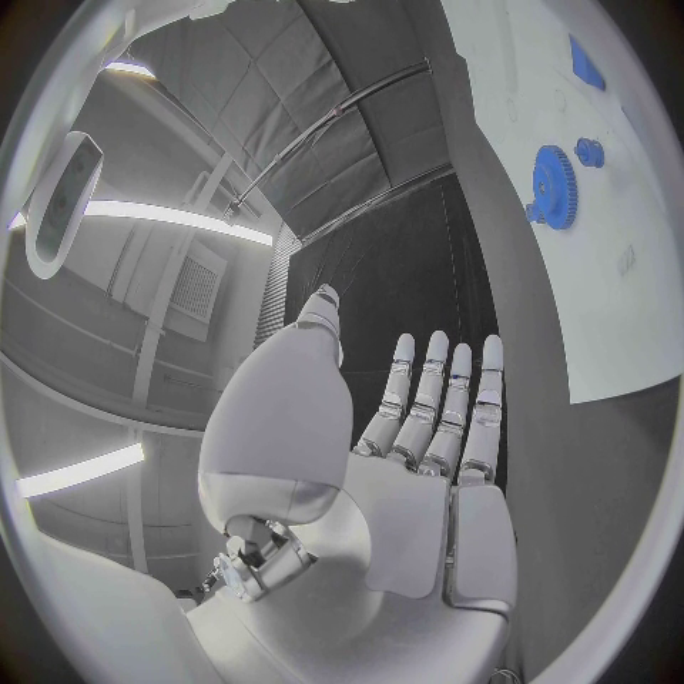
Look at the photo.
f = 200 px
depth reading for pixel x=329, y=141: 2.8 feet
sensor-to-pixel x=349, y=241 distance: 3.4 feet
pixel x=291, y=252 depth value: 4.9 feet
closest between pixel x=195, y=411 and pixel x=428, y=175: Pixel x=428, y=175
